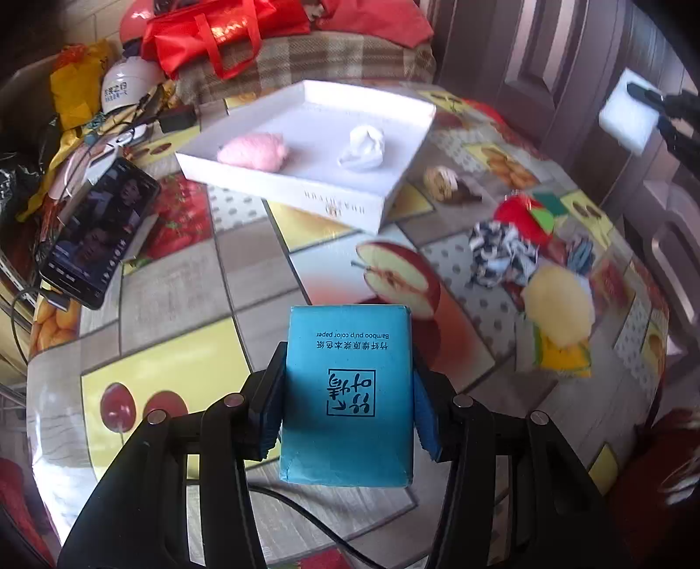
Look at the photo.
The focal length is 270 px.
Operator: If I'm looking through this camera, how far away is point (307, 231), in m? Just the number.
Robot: 0.227
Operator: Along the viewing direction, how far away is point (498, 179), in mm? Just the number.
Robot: 320
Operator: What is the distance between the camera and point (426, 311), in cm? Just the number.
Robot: 19.4
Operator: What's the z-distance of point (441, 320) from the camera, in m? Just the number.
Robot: 0.190
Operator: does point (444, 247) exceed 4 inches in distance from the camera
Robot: Yes.
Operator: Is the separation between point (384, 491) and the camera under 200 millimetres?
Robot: Yes.
